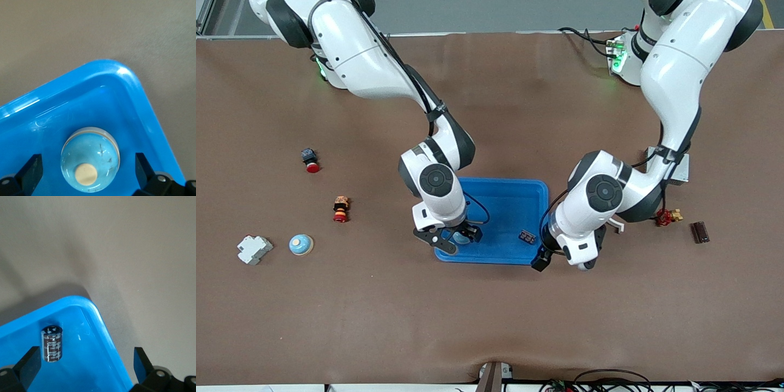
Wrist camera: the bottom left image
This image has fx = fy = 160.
Give me the depth of the tray at (102, 320).
=> The tray at (102, 320) has a depth from the camera of 8.9 in.
Determine whether point (22, 386) is positioned farther from the camera than the capacitor at (52, 344). True or false?
=> False.
Pick the nearer of point (124, 296) and point (17, 206).
=> Comparing how far point (124, 296) and point (17, 206) are from the camera, the nearer is point (17, 206).
Depth reading at point (173, 270)?
=> Point (173, 270) sits 10.2 in from the camera.
I want to know how far point (42, 269) is from the camera.
=> From the viewpoint of this photo, point (42, 269) is 8.7 in away.
How far is point (186, 344) from where the picture was taken?
=> From the viewpoint of this photo, point (186, 344) is 12.3 in away.
How distant is the capacitor at (52, 344) from the tray at (102, 320)?
=> The straight-line distance between the tray at (102, 320) and the capacitor at (52, 344) is 3.1 in.
If you measured straight from point (124, 296) to point (17, 206) with a ruler, what would you get?
=> In the real scene, point (124, 296) and point (17, 206) are separated by 7.5 in, point to point.
